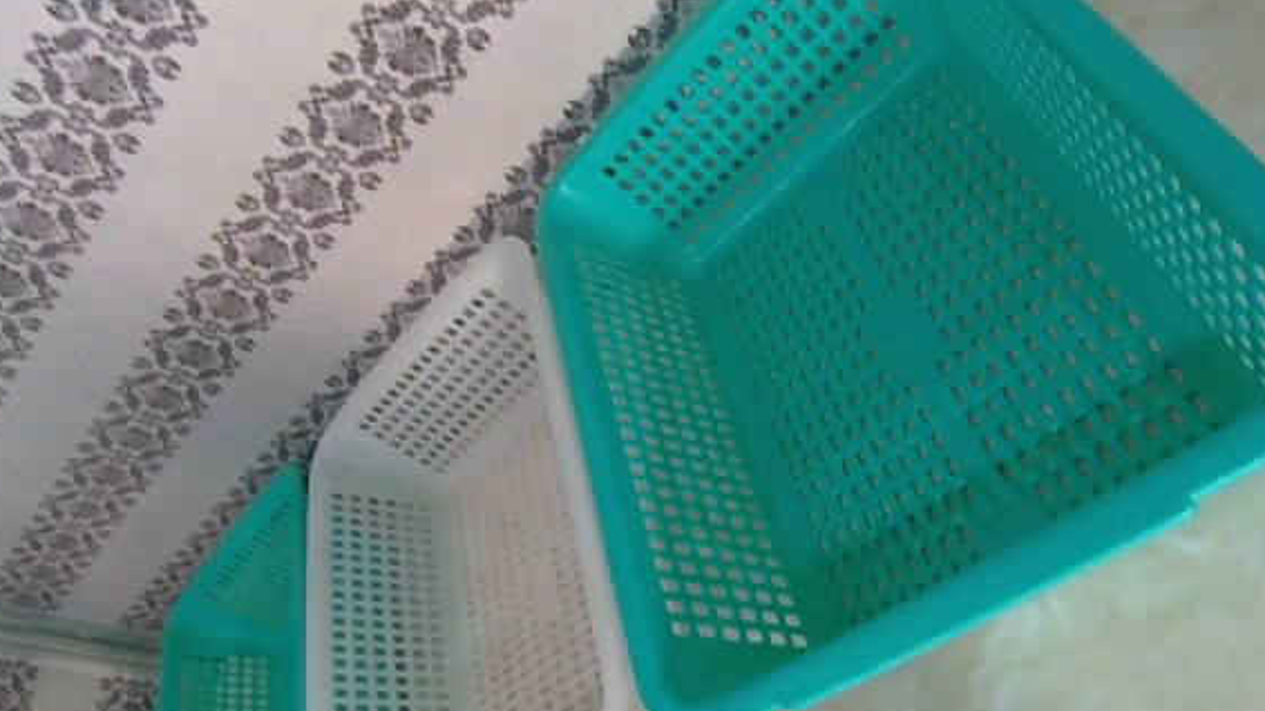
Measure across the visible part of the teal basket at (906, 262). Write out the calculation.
Real size: about 26.7 cm
Edge pixels: (579, 426), (1197, 107)
Size in pixels = sqrt((1197 - 579)^2 + (426 - 107)^2) = 695 px
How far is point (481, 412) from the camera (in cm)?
65.5
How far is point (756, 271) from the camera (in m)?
0.521
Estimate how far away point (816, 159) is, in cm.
50.9
